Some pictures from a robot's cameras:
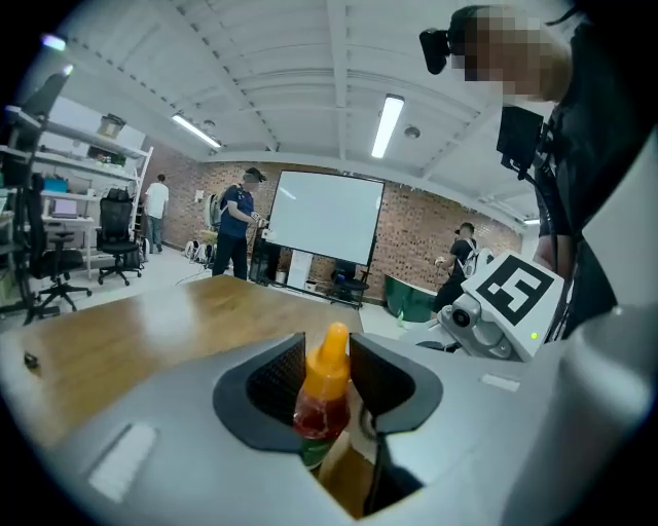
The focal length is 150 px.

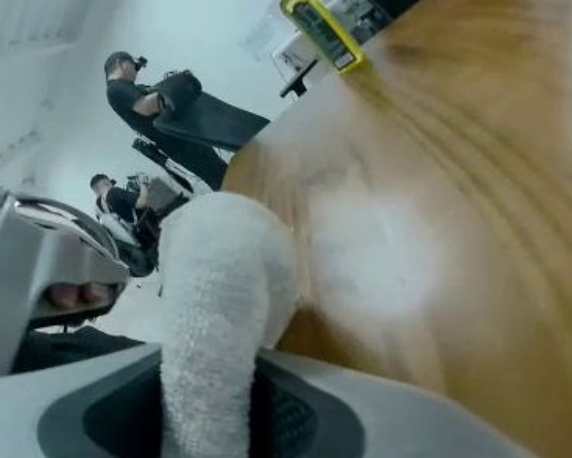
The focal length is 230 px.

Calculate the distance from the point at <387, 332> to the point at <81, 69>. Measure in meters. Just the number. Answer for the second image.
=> 3.51
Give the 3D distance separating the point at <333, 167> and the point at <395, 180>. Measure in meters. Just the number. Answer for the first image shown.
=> 1.28
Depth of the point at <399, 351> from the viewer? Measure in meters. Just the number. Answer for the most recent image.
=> 0.12
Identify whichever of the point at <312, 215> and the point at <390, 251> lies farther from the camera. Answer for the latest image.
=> point at <312, 215>
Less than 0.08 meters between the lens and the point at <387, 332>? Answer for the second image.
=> no
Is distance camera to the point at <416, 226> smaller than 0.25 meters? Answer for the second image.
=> yes
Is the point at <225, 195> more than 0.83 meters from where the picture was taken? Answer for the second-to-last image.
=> yes
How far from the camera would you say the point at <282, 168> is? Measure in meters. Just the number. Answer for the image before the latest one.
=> 2.99
